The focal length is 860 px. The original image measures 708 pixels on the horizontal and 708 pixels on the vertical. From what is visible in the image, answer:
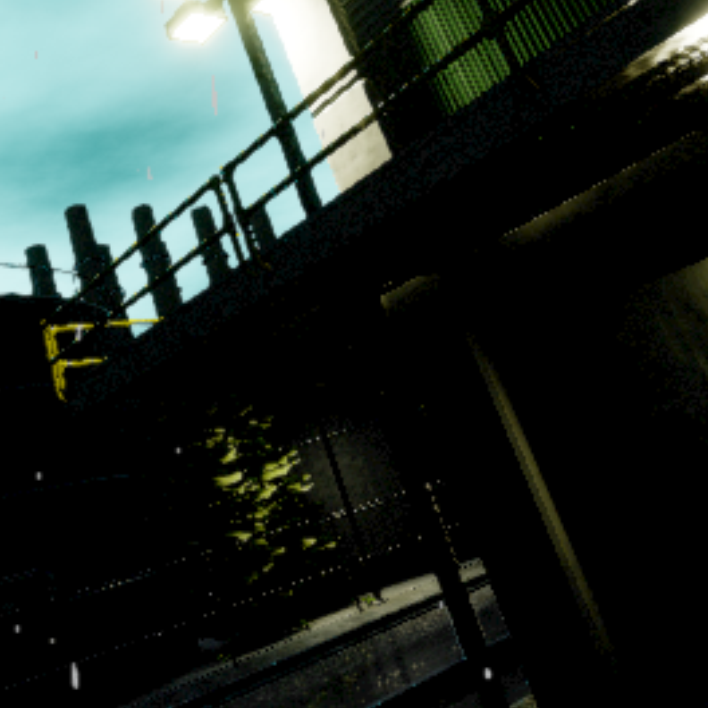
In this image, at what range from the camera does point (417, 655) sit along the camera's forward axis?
20.3 m

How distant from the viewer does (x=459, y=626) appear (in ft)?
32.2

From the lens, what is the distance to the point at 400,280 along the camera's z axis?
10.2 metres

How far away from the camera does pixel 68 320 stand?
2845 centimetres

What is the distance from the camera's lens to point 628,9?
17.3ft

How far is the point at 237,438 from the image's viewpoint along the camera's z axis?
3462cm

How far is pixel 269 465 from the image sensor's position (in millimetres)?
34871

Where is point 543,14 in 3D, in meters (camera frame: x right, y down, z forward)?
(1.89, -3.56, 8.83)

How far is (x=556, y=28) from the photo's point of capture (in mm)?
8765

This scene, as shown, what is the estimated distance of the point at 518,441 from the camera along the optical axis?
9.60 m

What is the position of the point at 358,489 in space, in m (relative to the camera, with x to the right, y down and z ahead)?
(-0.30, 5.04, 37.36)
